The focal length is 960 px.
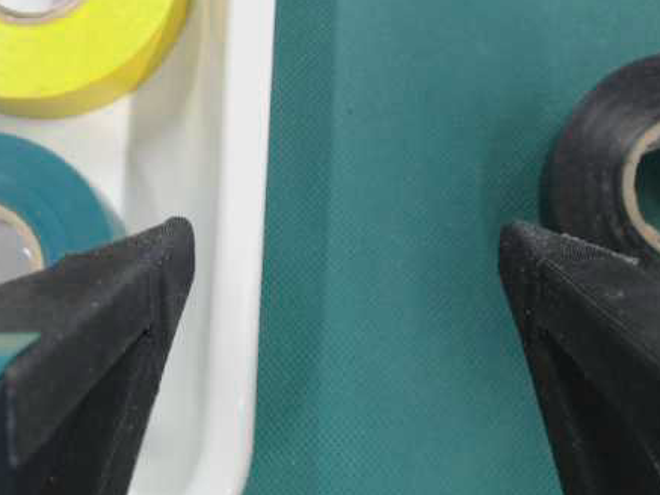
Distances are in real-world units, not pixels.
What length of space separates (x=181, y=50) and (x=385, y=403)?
10.6 cm

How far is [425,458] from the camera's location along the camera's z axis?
0.770 feet

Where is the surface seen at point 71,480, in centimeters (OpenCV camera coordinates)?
(-3.4, 3.1, 12.9)

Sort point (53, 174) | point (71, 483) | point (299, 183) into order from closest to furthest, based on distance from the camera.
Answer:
point (71, 483), point (53, 174), point (299, 183)

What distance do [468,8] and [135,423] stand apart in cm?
16.0

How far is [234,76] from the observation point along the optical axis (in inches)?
8.22

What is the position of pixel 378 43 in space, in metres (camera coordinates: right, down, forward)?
(0.013, -0.054, 0.253)

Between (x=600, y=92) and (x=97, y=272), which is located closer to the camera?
(x=97, y=272)

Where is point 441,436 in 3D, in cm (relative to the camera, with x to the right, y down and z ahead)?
(2.7, 4.6, 23.6)

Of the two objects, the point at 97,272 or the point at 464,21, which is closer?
the point at 97,272

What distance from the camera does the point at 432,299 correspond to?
9.50 inches

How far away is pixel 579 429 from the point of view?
13.2 cm

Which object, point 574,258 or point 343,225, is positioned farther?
point 343,225

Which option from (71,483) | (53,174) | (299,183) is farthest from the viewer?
(299,183)

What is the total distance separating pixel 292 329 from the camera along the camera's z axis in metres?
0.239

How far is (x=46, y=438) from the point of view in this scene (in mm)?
111

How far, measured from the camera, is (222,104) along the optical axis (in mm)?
209

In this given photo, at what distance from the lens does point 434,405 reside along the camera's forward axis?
0.237 meters

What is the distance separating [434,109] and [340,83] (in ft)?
0.083

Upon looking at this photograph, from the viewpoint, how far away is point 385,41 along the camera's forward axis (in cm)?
25.3

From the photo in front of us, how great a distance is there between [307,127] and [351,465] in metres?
0.086

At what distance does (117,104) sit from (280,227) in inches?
2.13
